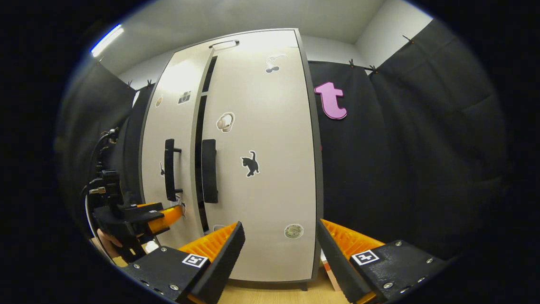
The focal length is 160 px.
### Which is more close to camera, the point at (x=344, y=130) or the point at (x=296, y=242)? Use a full sentence.
Between the point at (x=344, y=130) and the point at (x=296, y=242), the lens is nearest to the point at (x=296, y=242).

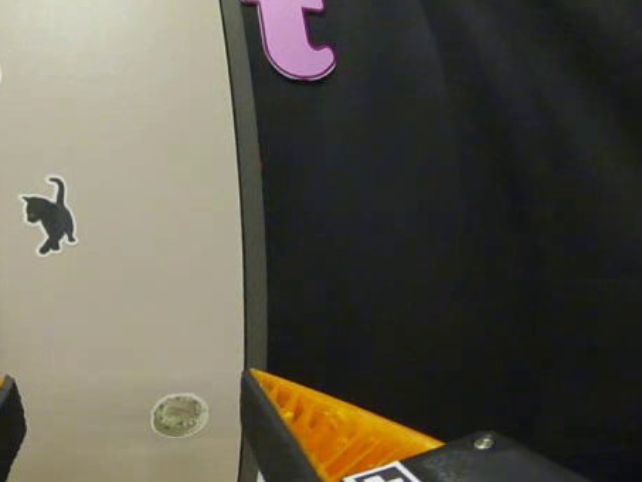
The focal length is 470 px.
### Which is more close to camera, the point at (x=478, y=258) or the point at (x=213, y=71)? Use a full sentence.
Between the point at (x=478, y=258) and the point at (x=213, y=71), the lens is nearest to the point at (x=213, y=71).

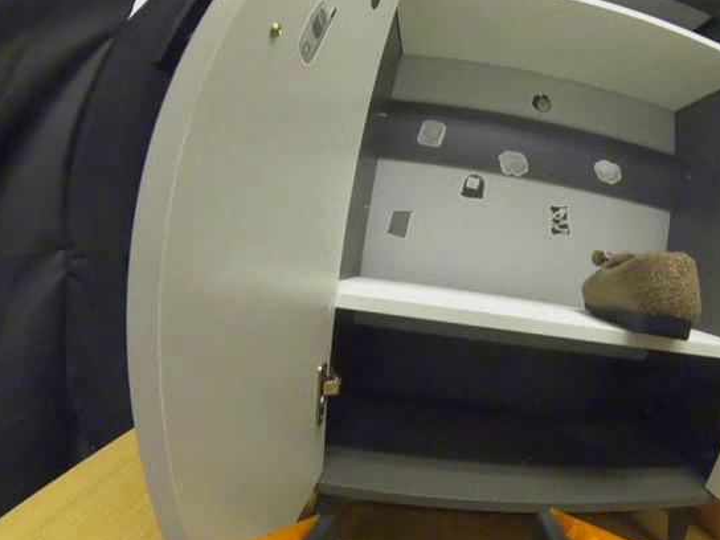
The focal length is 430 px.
### Which is more close to camera, the point at (x=89, y=385) or the point at (x=445, y=343)? Use a full sentence.
Between the point at (x=89, y=385) and the point at (x=445, y=343), the lens is nearest to the point at (x=445, y=343).

